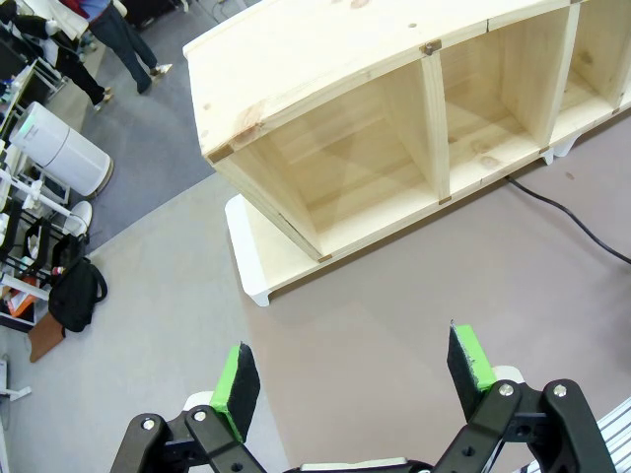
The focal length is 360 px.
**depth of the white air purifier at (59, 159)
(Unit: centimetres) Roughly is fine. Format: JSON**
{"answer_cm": 193}

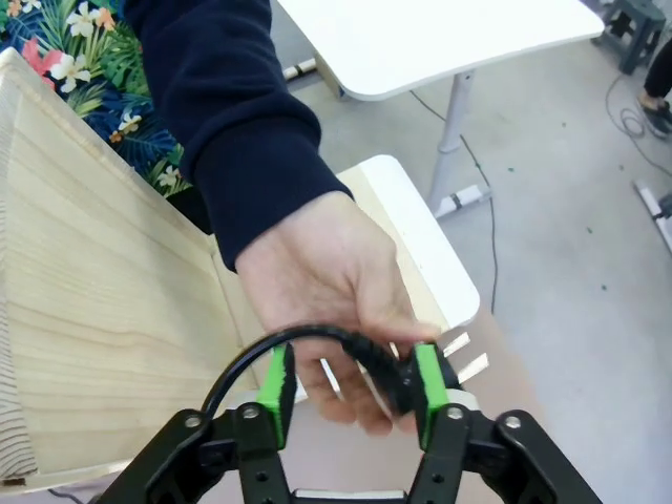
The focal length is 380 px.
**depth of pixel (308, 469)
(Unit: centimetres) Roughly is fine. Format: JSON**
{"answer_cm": 36}

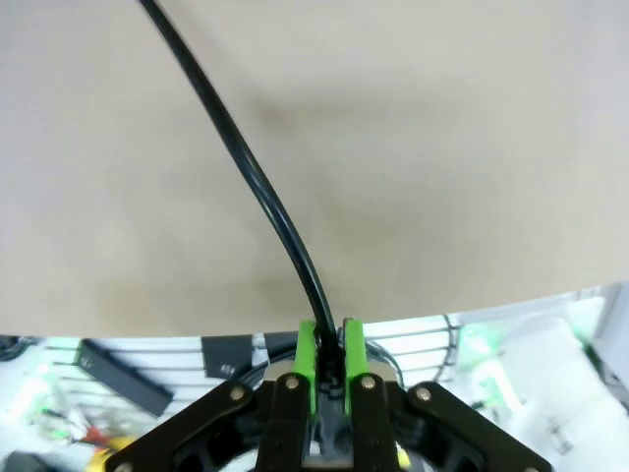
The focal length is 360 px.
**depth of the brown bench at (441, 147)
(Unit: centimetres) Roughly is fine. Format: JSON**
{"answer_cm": 17}

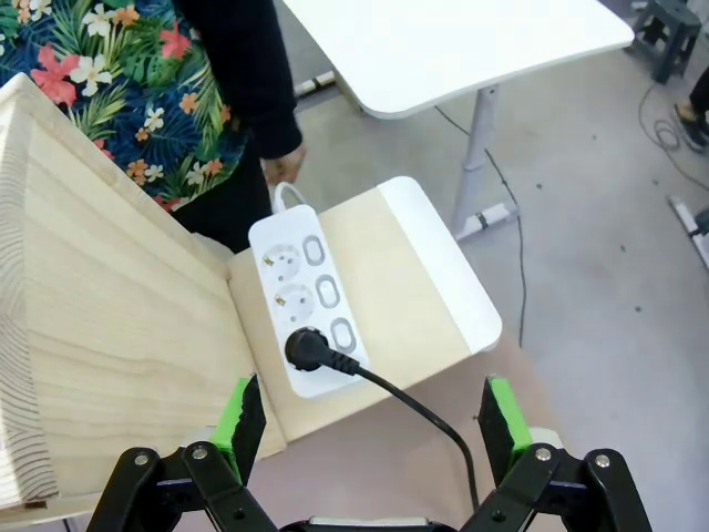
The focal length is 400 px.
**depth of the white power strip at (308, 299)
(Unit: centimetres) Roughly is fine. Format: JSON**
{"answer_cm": 36}

